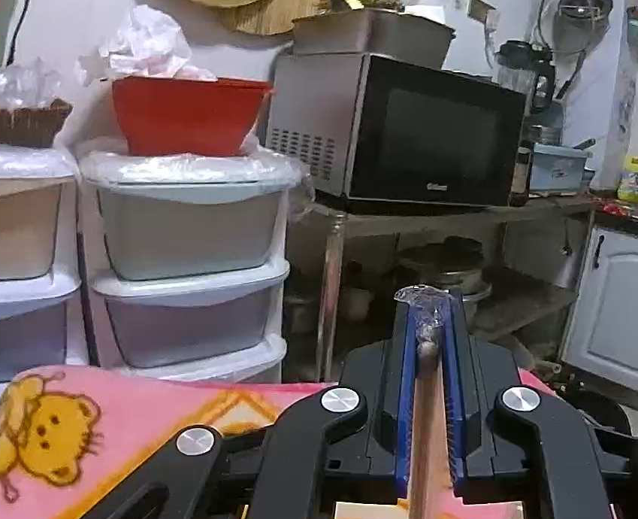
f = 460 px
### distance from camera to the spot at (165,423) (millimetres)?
approx. 549 mm

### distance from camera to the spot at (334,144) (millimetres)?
approx. 822 mm

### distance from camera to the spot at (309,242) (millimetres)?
approx. 1233 mm

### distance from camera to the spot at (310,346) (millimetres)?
approx. 1049 mm

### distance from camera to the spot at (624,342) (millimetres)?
approx. 1434 mm

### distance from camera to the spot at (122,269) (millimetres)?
approx. 650 mm

